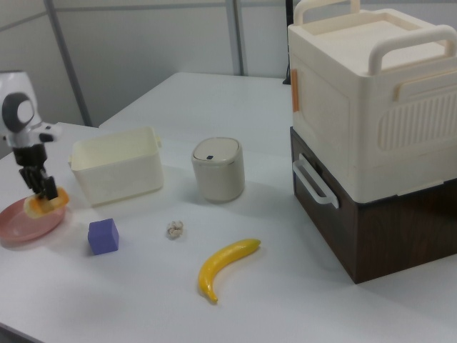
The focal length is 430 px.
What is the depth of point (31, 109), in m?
0.999
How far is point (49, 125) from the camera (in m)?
1.091
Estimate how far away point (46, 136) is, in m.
1.056
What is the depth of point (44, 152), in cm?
110.0
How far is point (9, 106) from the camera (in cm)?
93.0
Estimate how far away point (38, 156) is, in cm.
108.0
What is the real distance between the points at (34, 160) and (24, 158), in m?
0.023
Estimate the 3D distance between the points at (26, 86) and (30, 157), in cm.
17.5
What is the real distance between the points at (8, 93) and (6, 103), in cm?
2.9
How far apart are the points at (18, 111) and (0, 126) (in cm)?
5.0
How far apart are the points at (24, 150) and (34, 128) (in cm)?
6.1
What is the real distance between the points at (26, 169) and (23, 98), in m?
0.233
